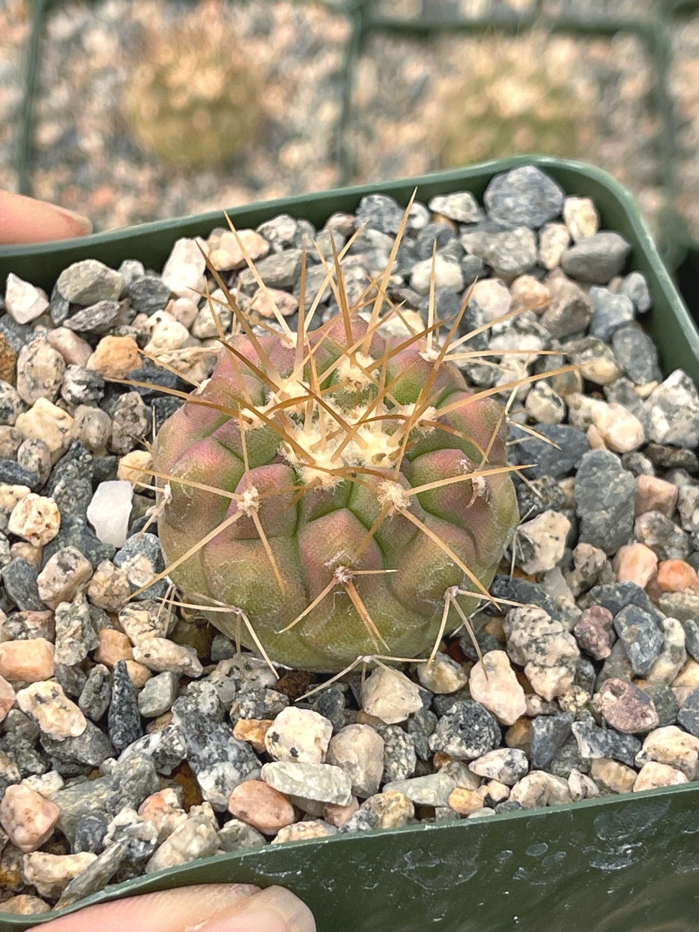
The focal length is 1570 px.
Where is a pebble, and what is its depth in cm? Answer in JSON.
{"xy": [212, 746], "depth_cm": 17.9}
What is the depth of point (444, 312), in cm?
21.8
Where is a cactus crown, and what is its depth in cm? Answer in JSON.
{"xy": [334, 481], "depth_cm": 16.4}
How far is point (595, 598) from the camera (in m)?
0.20
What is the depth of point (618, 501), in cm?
20.0
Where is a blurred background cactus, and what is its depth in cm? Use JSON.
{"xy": [513, 104], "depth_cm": 29.5}
